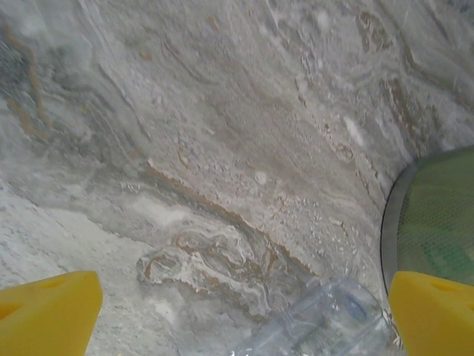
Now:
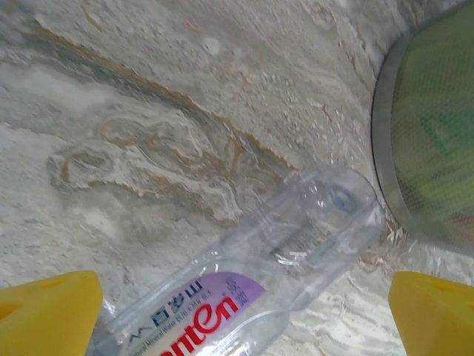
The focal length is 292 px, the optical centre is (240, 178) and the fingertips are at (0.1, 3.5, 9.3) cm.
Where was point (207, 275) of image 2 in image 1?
out of view
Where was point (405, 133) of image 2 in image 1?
[408, 254]
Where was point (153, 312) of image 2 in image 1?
out of view
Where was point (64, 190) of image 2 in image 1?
[145, 285]
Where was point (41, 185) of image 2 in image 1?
[131, 279]
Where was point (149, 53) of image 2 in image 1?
[217, 183]
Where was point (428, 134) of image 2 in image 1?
[427, 259]
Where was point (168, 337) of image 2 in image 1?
out of view
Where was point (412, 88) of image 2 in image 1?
[415, 217]
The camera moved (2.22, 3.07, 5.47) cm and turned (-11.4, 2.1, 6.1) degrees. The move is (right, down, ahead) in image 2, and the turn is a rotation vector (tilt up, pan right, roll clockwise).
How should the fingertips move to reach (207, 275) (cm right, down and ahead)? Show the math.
In image 1: out of view, so can't triangulate
Estimated depth ≈ 12.9 cm
Right of the camera = (x - centre x) × depth / focal length = (207 - 240) × 12.9 / 292 = -1.5 cm
Down from the camera = (y - centre y) × depth / focal length = (275 - 178) × 12.9 / 292 = 4.3 cm
From the fingertips = (right, down, depth) - fingertips = (-1.5, 4.3, 12.9) - (0.1, 3.5, 9.3) = (-1.6, 0.8, 3.6) cm
Between the fingers? no
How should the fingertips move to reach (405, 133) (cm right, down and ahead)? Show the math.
In image 1: (408, 254)
Lens distortion: small
With the camera's turn undone = (408, 254) rotated by (11.4, -2.1, -6.1) degrees = (394, 177)
Disparity in y = 177 - 133 = 44 px
Pixels from centre = 177 - 178 = -1 px
Depth = (focal length × move down - pixels from centre × move ahead) / disparity = (292 × 3.07 - (-1) × 5.47) / 44 = (896.44 - (-5.47)) / 44 = 901.91 / 44 = 20.5 cm
Right of the camera = (x - centre x) × depth / focal length = (405 - 240) × 20.5 / 292 = 11.6 cm
Down from the camera = (y - centre y) × depth / focal length = (133 - 178) × 20.5 / 292 = -3.2 cm
From the fingertips = (right, down, depth) - fingertips = (11.6, -3.2, 20.5) - (0.1, 3.5, 9.3) = (11.5, -6.7, 11.2) cm
Between the fingers? no
